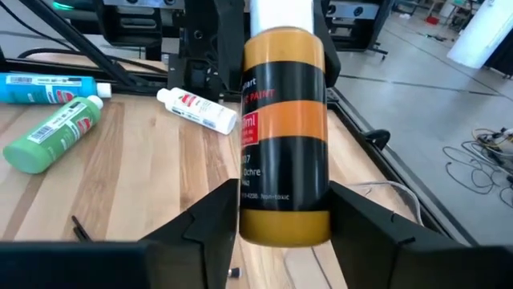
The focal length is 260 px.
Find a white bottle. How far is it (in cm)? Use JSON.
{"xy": [186, 104], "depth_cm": 49.8}
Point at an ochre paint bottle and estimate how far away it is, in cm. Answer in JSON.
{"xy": [284, 153], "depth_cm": 9.3}
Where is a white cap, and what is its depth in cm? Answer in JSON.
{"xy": [273, 13], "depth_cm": 10.5}
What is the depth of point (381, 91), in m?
3.324
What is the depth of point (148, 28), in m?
0.161
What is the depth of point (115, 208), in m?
0.343
